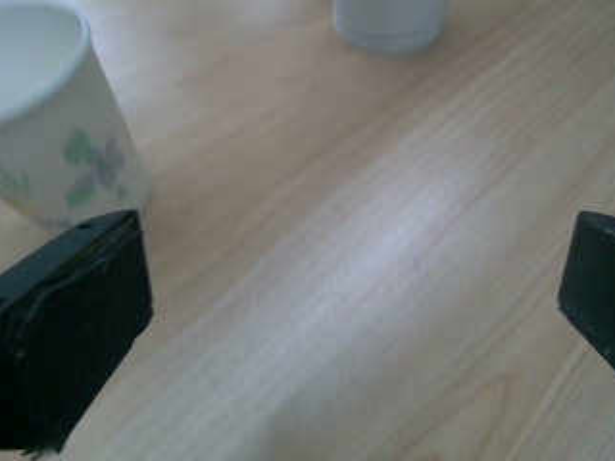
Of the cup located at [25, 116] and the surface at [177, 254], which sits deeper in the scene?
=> The surface at [177, 254]
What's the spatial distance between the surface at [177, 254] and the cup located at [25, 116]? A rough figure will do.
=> About 0.08 m
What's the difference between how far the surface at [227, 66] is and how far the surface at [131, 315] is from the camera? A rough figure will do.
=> About 0.18 m
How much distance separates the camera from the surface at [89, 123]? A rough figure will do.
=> About 0.15 m
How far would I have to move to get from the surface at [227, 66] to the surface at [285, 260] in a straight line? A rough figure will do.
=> About 0.15 m
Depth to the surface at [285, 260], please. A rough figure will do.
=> About 0.18 m
